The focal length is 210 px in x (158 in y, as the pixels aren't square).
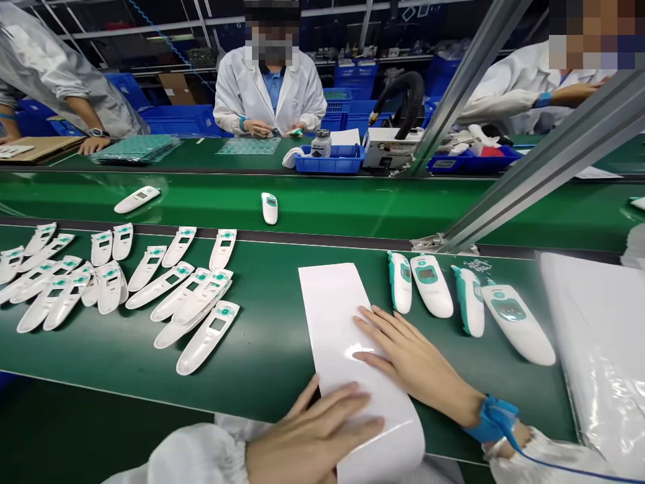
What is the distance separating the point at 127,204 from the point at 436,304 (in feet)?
2.607

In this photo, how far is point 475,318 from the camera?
355 mm

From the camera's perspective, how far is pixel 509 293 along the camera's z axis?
385mm

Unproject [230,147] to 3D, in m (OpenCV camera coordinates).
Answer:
(-0.376, -0.520, 0.817)

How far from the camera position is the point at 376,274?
41.9 centimetres

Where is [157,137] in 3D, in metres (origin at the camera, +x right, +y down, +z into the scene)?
(-0.690, -0.583, 0.783)

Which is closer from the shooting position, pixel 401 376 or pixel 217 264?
pixel 401 376

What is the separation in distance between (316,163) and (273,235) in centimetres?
35.3

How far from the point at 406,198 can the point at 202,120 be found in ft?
6.119

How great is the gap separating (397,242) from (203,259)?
0.416m

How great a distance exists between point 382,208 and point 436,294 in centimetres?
55.1

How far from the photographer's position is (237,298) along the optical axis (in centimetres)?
37.3

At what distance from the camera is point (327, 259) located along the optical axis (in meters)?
0.430

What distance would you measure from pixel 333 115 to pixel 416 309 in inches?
67.68

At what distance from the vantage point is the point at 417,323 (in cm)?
36.6

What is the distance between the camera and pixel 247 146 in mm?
823

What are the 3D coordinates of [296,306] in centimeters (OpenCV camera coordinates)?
(-4.7, 15.1, 36.8)

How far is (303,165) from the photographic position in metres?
0.642

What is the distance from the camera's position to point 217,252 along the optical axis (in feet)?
1.403
